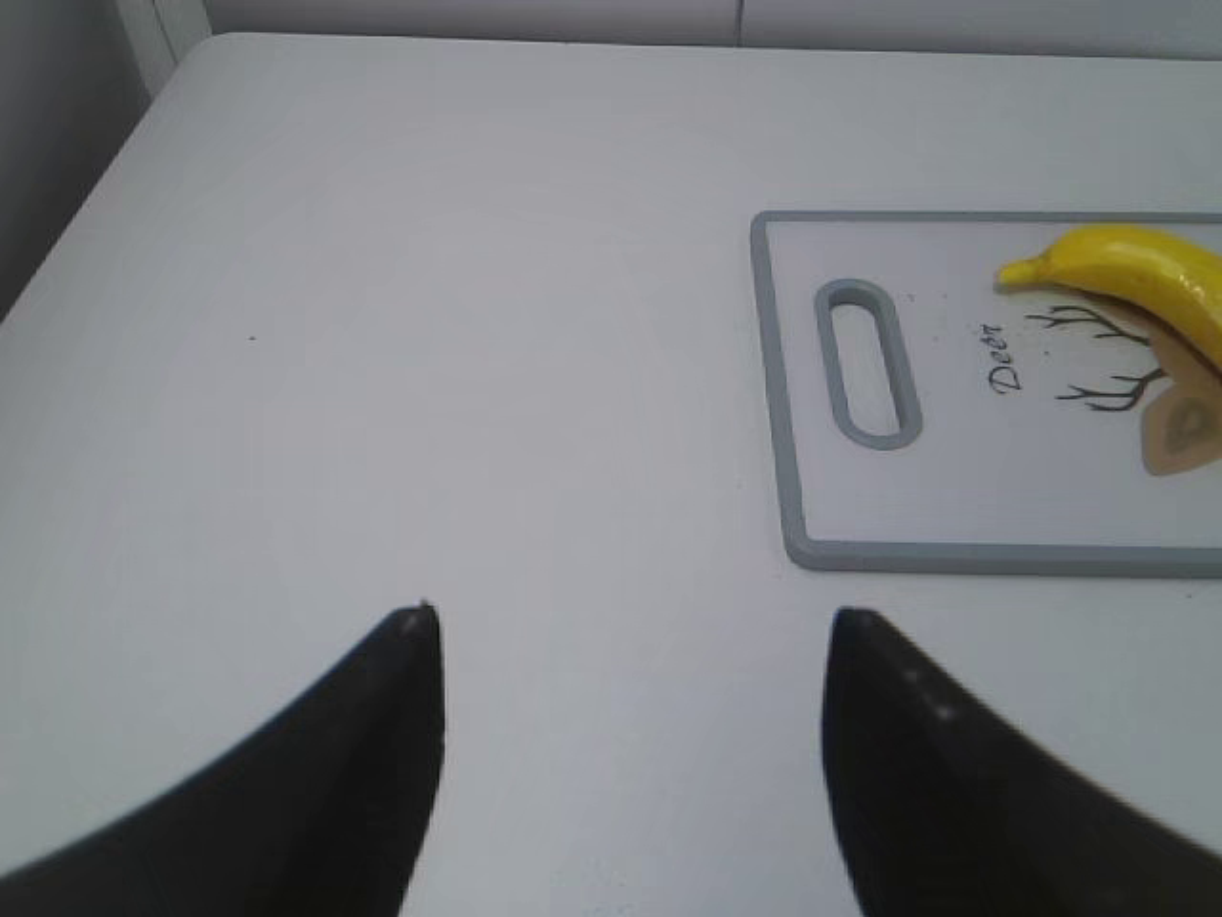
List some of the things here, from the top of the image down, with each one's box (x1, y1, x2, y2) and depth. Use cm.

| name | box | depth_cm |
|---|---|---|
| white cutting board | [752, 212, 1222, 577] | 42.1 |
| yellow banana | [997, 224, 1222, 369] | 44.5 |

